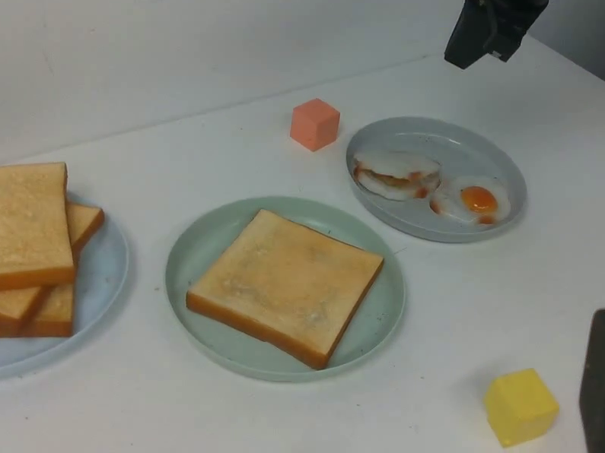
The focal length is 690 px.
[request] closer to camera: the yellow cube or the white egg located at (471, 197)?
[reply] The yellow cube.
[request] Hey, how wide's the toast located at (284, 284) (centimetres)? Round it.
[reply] 12 cm.
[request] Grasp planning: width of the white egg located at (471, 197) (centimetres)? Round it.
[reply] 8 cm.
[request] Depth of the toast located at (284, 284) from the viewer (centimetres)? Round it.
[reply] 55 cm.
